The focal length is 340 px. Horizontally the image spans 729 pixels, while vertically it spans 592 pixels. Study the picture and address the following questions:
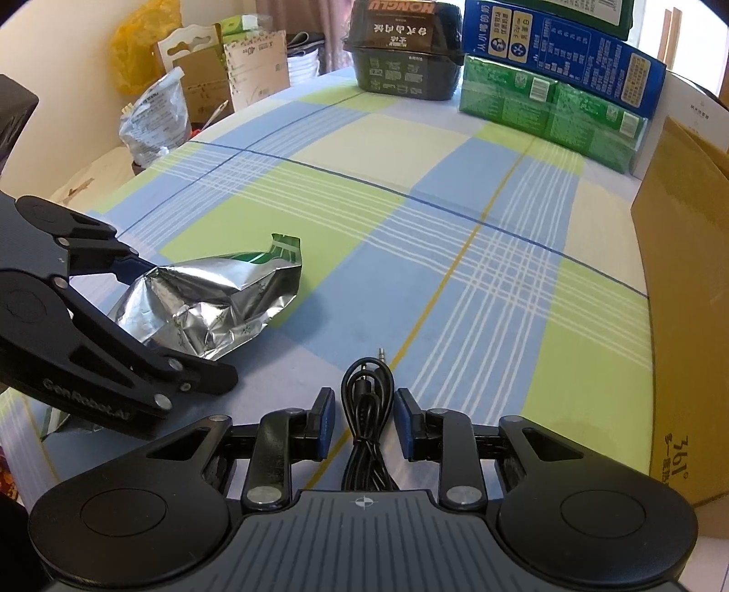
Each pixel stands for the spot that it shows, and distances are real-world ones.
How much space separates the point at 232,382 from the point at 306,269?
9.8 centimetres

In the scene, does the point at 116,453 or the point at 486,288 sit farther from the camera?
the point at 486,288

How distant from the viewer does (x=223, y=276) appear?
0.527 feet

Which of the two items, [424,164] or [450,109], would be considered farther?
[450,109]

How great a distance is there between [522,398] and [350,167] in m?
0.265

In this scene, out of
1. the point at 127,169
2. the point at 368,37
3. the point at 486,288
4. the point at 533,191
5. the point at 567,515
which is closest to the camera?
the point at 567,515

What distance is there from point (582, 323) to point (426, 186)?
7.23 inches

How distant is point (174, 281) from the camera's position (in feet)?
0.514

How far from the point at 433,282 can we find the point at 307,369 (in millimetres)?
101

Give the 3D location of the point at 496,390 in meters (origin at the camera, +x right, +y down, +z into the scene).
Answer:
(0.072, 0.041, 0.174)

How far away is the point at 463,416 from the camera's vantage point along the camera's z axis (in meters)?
0.091

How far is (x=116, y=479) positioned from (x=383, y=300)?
0.181m

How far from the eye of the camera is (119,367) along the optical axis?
0.096 m

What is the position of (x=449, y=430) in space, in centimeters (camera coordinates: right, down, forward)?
(2.2, 3.0, 8.4)

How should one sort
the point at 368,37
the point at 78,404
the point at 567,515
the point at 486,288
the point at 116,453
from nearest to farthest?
the point at 567,515, the point at 78,404, the point at 116,453, the point at 486,288, the point at 368,37

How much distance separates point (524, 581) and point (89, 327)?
0.145m

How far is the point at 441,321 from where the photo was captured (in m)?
0.204

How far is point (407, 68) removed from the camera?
0.417 metres

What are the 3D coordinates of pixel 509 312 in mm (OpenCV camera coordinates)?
(94, -2, 207)

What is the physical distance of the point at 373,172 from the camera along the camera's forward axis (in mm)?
313

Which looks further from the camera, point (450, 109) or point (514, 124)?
point (450, 109)

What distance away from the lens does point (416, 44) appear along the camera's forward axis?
0.374 meters

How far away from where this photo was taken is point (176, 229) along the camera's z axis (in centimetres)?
26.8
